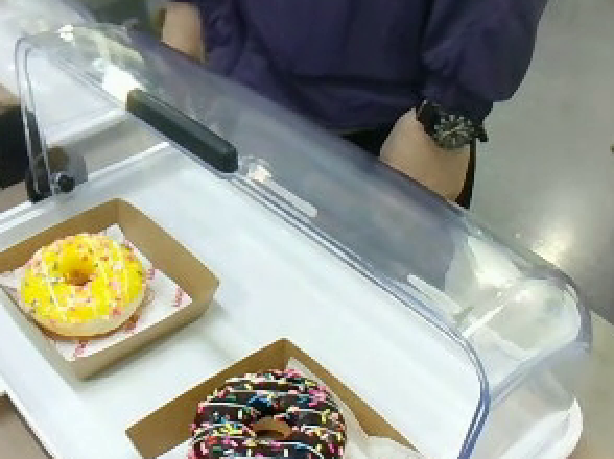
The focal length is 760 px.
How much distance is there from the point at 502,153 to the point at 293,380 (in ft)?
6.42

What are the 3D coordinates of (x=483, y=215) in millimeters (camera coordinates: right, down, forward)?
(488, -40, 2048)

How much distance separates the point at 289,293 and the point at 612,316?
55.74 inches

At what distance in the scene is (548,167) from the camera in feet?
7.35

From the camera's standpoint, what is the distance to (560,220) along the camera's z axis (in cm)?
204.2

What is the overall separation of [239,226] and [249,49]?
255mm

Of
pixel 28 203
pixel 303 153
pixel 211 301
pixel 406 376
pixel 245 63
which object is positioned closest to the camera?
pixel 303 153

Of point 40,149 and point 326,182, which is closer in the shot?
point 326,182

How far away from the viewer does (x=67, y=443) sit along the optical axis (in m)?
0.45

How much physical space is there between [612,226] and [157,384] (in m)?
1.82

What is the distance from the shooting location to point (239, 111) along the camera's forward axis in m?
0.42

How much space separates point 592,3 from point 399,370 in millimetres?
3381

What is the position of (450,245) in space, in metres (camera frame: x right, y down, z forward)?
(0.070, 0.007, 0.365)

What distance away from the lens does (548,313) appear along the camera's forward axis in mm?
351

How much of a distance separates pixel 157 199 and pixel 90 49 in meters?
0.20

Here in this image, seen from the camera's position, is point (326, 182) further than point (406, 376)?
No

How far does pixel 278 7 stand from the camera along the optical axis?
742mm

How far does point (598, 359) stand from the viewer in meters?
1.64

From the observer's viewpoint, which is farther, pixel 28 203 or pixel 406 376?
pixel 28 203

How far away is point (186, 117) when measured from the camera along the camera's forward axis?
392 mm

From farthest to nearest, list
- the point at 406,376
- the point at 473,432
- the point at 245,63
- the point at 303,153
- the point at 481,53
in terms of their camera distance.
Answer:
the point at 245,63 > the point at 481,53 > the point at 406,376 > the point at 303,153 > the point at 473,432

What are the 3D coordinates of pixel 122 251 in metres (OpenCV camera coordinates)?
(-0.138, 0.016, 0.556)

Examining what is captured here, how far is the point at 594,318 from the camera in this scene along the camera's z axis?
175.2cm
